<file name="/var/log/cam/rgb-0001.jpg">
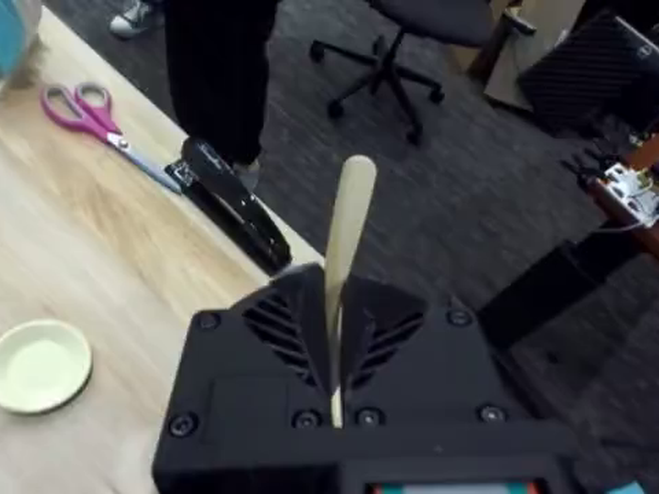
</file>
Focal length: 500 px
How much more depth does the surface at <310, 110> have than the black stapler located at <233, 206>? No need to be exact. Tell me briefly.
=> by 1.6 metres
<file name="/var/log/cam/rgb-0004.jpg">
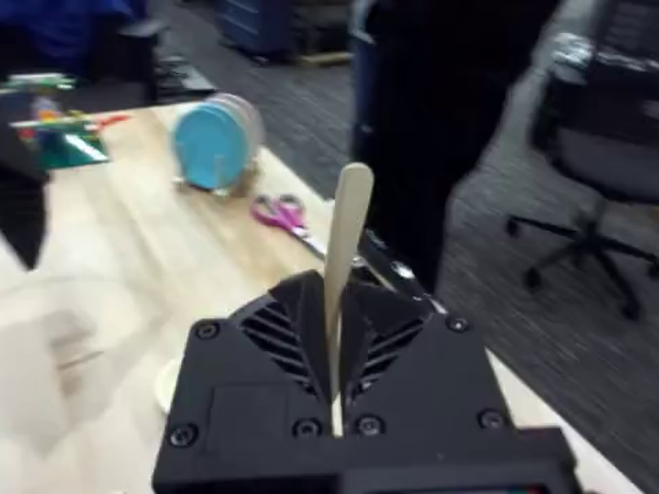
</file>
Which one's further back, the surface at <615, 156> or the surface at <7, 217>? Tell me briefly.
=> Probably the surface at <615, 156>.
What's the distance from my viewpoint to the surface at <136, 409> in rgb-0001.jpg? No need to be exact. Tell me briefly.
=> 0.4 metres, roughly.
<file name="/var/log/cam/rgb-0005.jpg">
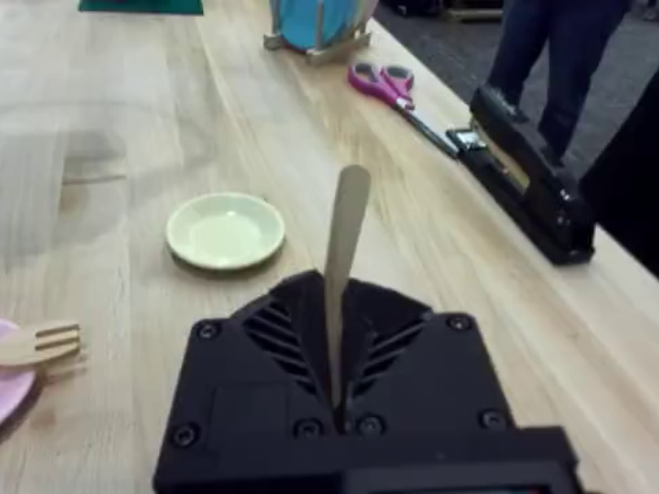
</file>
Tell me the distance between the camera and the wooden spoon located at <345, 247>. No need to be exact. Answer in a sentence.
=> I'd estimate 0.2 metres.
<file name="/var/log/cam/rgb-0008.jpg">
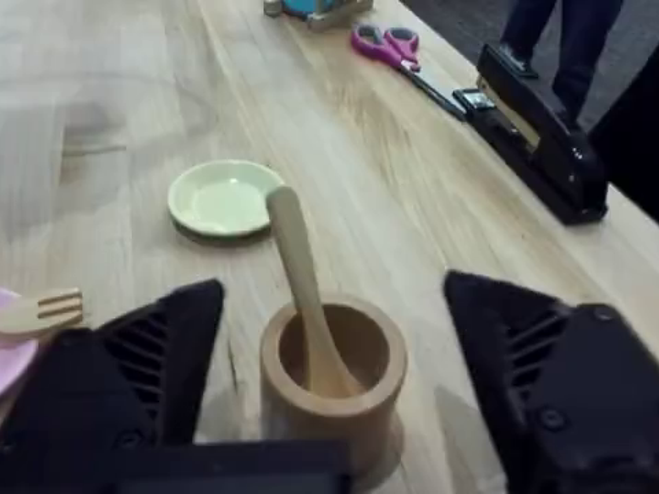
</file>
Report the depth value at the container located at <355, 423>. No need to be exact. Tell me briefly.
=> 0.2 metres or so.
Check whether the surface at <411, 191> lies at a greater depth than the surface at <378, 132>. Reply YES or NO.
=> NO
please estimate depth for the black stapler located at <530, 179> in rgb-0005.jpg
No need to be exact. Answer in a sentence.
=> The depth is 0.4 metres.
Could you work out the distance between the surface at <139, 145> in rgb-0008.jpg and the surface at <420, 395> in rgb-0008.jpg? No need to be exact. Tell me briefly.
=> Roughly 0.3 metres.
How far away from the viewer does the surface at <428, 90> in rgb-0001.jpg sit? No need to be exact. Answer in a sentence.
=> The camera is 2.6 metres from the surface at <428, 90> in rgb-0001.jpg.
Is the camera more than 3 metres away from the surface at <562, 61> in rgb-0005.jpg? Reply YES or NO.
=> NO
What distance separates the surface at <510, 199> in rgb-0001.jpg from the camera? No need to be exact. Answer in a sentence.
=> The depth is 2.3 metres.
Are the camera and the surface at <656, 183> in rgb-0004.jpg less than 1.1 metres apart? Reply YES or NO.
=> NO
